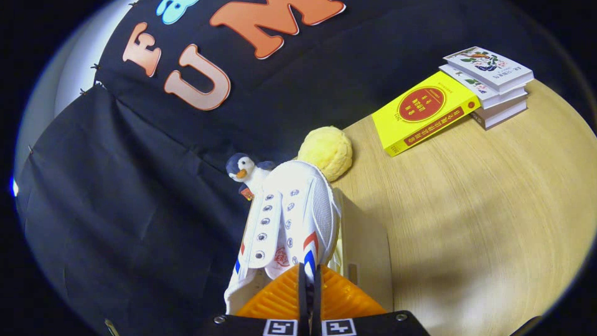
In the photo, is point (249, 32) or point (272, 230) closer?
point (272, 230)

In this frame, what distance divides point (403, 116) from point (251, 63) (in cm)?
52.8

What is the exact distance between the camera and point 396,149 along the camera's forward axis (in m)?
0.44

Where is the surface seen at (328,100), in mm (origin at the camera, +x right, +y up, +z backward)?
(105, 282, -698)

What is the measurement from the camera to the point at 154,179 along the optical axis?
2.690 ft

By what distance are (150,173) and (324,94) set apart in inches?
34.86

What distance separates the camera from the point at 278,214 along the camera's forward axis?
0.16 m

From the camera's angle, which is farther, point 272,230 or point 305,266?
point 272,230

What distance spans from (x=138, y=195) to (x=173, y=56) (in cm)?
70.8

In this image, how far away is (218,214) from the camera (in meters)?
1.00

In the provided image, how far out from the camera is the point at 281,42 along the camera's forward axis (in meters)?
0.54

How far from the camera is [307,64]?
599mm

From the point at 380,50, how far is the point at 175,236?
1.18 m

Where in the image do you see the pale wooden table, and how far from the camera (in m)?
(483,217), 0.221 m

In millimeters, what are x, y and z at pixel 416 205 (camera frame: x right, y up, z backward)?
(225, -79, -337)

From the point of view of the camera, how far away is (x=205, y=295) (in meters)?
0.72

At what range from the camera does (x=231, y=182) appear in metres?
1.07

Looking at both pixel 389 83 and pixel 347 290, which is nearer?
pixel 347 290
